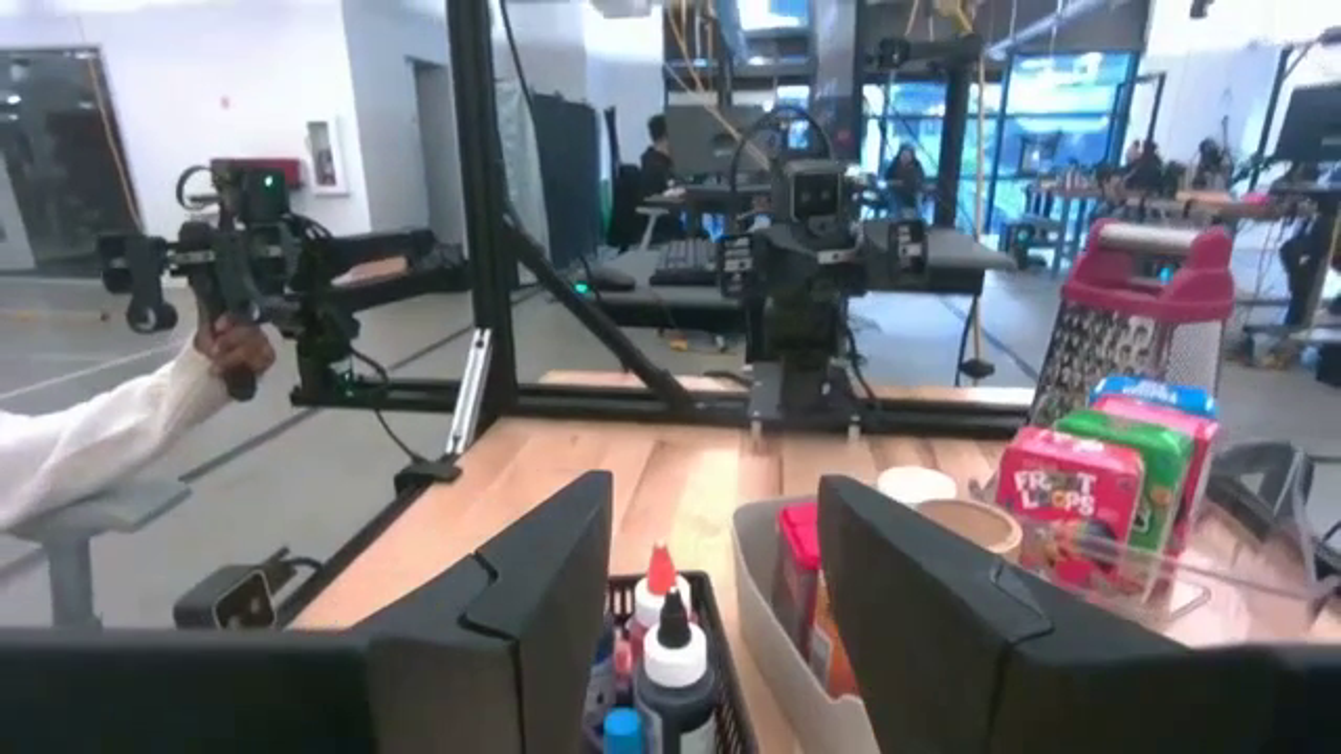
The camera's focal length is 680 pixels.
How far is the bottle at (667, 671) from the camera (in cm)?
29.8
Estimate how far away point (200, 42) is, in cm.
448.8
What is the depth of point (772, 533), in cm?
44.9
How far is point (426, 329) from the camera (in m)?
4.164
